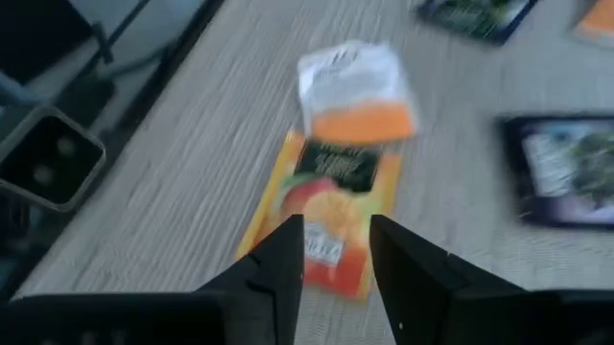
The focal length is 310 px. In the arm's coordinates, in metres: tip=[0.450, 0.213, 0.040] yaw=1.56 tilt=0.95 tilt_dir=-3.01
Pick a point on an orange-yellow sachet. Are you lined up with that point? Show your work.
Orange-yellow sachet: pixel (329, 213)
Going straight down, the gripper lands at: (352, 260)
Offset right in the picture ≈ -0.009 m
Offset up in the picture ≈ 0.024 m
Picture right, in the arm's axes = (cos(yaw), sin(yaw)) = (cos(1.56), sin(1.56)) = (0.011, 1.000)
Picture up, in the arm's axes = (-sin(yaw), cos(yaw)) = (-1.000, 0.011)
Move = offset right · picture right + offset up · picture up = -0.009 · (0.011, 1.000) + 0.024 · (-1.000, 0.011) = (-0.024, -0.009) m
New position = tip + move = (0.450, 0.213) + (-0.024, -0.009) = (0.426, 0.204) m
Distance to move = √((-0.024)² + (-0.009)²) = 0.026 m
Lined up (within 0.02 m)? 0.026 ≥ 0.02, so no
